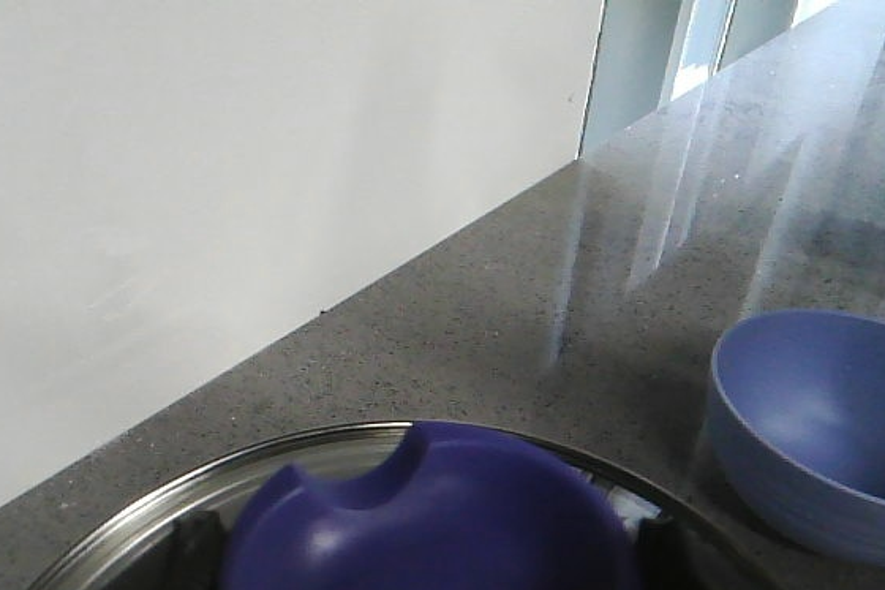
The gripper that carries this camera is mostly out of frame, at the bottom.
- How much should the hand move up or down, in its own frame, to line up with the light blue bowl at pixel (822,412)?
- Down by 10.3 cm
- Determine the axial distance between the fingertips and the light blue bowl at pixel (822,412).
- 27.3 cm
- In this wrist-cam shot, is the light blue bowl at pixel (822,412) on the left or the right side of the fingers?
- Right
